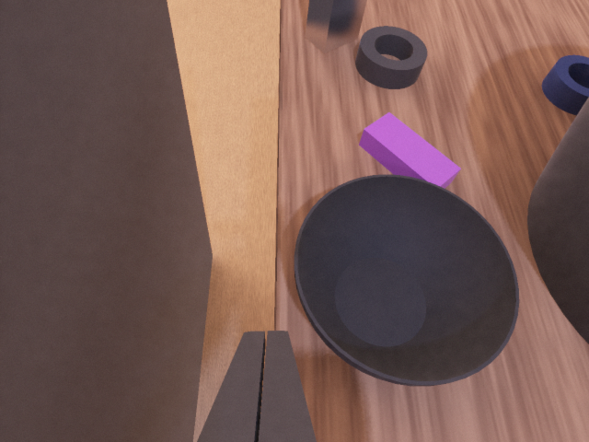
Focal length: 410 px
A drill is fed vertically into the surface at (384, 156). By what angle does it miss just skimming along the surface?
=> 0 degrees
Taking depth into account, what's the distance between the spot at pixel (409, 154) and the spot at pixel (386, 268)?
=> 8.2 cm
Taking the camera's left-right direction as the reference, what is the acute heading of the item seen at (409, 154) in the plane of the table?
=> 48 degrees
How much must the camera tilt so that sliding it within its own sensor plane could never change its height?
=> 31 degrees
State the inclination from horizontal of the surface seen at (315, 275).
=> 53 degrees
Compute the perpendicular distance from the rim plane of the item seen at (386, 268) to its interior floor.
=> 4.7 cm
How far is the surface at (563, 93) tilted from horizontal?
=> 90 degrees
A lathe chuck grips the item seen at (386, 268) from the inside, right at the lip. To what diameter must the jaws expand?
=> 10.5 cm
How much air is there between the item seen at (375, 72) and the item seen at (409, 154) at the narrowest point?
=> 4.4 cm
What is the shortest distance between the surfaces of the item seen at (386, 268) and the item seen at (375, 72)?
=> 13.0 cm
